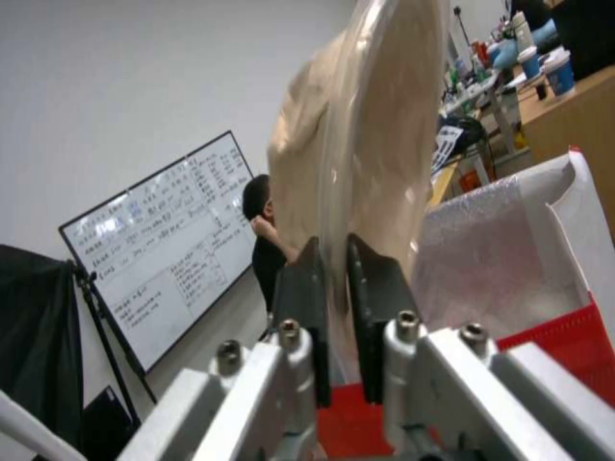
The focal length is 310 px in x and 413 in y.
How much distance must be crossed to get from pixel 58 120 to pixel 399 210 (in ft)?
8.182

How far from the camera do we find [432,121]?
0.187 meters

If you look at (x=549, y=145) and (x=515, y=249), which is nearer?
(x=515, y=249)

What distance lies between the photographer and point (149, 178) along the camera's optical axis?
2.328 m

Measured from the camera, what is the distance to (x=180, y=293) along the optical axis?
7.694ft

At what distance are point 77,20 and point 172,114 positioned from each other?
2.412ft

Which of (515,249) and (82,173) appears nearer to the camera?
(515,249)

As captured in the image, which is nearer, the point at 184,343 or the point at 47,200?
the point at 47,200

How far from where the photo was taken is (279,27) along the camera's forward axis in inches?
138.12

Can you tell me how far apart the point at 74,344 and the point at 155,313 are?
1.312 metres

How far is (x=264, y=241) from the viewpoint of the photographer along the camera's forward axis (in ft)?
5.805

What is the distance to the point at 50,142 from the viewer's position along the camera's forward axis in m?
1.945

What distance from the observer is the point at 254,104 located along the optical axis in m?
3.085

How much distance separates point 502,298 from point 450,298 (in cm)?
5.5

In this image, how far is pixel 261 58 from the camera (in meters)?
3.254

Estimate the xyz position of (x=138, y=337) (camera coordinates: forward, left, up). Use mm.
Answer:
(2113, 1132, -525)

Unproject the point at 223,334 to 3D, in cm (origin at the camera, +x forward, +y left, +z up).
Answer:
(266.2, 69.6, -64.2)

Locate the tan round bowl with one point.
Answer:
(365, 147)
